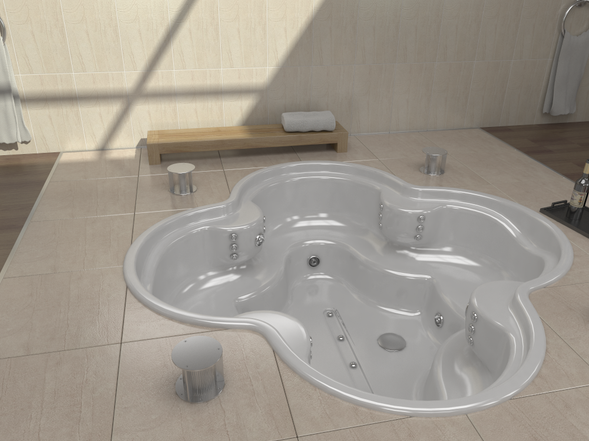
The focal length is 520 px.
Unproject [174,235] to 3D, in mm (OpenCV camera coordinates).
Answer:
(-586, 73, 2543)

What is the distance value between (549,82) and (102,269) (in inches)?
136

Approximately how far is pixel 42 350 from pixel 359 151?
7.73 feet

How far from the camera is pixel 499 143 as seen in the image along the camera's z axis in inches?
146

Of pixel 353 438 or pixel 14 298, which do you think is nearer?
pixel 353 438

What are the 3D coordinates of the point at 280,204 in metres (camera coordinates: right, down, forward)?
(-0.09, -0.10, 3.23)

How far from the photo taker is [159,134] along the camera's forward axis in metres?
3.31

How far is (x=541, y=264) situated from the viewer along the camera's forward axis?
2.47m

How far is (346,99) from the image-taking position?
12.1 feet

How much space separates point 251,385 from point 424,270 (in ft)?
5.24

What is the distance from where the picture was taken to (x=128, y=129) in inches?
135

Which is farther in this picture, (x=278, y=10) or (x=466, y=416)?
(x=278, y=10)

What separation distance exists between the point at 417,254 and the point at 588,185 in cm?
93

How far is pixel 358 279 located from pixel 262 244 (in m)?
0.66

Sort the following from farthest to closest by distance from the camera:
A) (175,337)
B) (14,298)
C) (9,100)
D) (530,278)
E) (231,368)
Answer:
1. (9,100)
2. (530,278)
3. (14,298)
4. (175,337)
5. (231,368)

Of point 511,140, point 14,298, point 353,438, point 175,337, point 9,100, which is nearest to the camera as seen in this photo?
point 353,438

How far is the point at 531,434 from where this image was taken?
1.46 metres

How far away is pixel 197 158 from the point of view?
11.0 feet

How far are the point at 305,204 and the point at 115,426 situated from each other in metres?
2.05

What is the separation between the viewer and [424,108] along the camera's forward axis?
151 inches

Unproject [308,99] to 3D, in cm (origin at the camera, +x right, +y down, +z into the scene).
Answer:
(10, -84, 361)

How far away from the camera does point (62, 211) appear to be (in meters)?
2.64

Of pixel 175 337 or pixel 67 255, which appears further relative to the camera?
pixel 67 255
